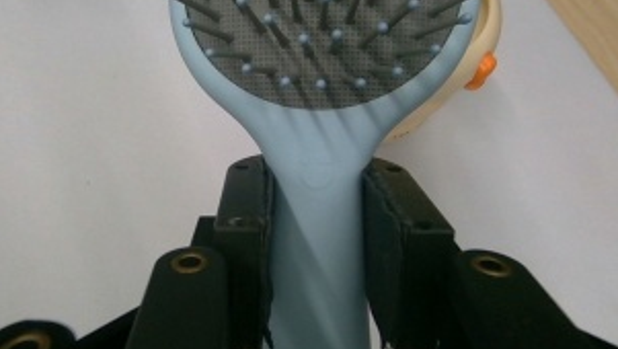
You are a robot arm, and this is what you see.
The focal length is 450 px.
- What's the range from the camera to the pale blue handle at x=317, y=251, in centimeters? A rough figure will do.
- Looks like 8 cm.
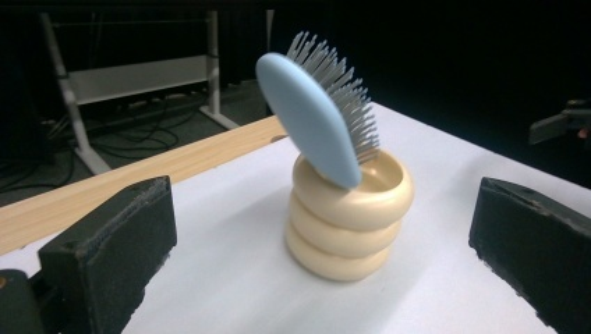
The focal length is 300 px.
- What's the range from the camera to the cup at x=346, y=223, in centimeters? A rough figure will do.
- Looks like 23 cm.
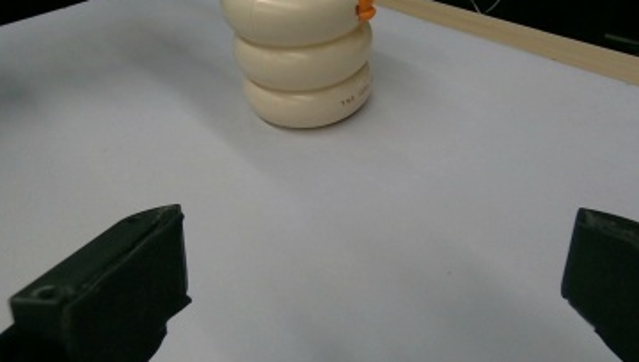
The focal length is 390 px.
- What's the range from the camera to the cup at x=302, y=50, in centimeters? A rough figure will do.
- Looks like 25 cm.
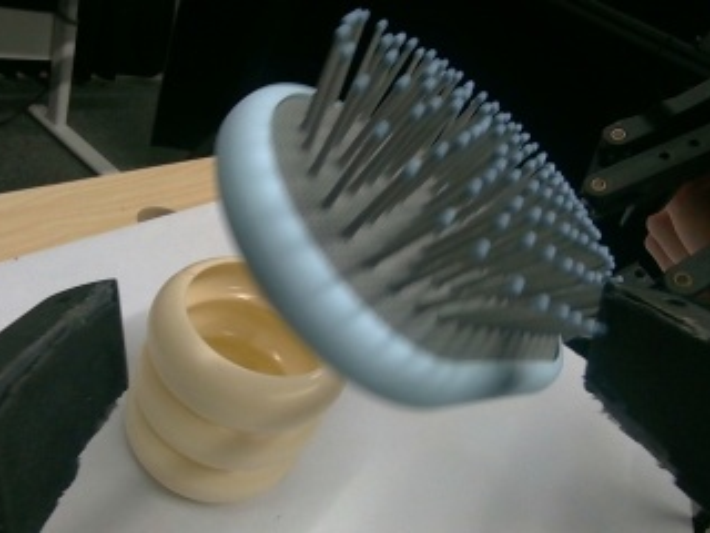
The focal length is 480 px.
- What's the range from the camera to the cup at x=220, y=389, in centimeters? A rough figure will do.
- Looks like 20 cm.
